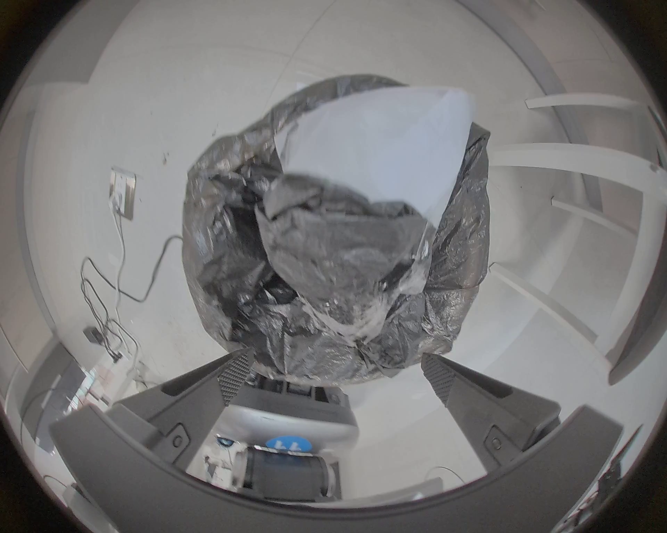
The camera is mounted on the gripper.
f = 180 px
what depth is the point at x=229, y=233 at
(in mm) 100
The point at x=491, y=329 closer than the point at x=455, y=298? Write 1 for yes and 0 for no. 0
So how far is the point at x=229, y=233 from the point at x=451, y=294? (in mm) 172
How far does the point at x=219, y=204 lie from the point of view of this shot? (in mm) 91
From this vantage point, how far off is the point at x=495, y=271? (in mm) 397
